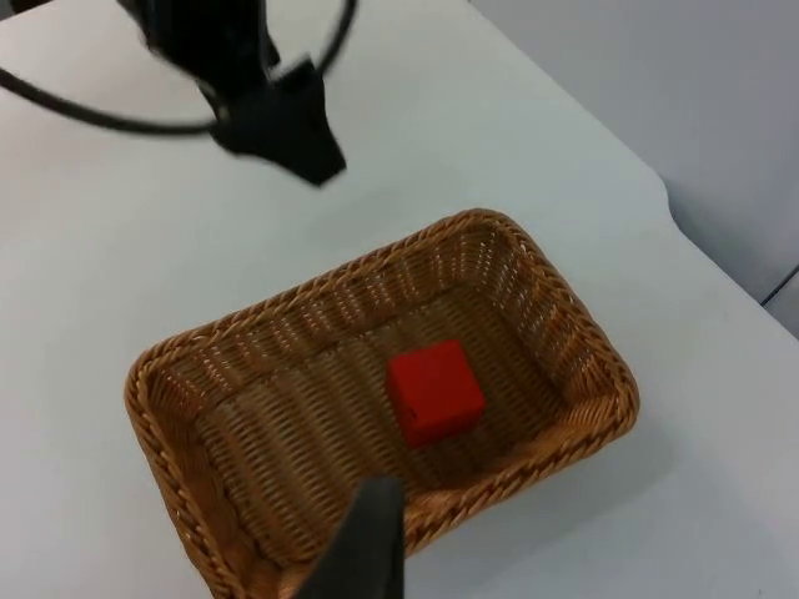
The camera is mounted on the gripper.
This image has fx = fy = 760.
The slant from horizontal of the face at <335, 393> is 2 degrees.
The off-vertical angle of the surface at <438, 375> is 90 degrees.
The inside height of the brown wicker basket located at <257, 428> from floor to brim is 5.4 cm.
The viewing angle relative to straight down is 30 degrees.
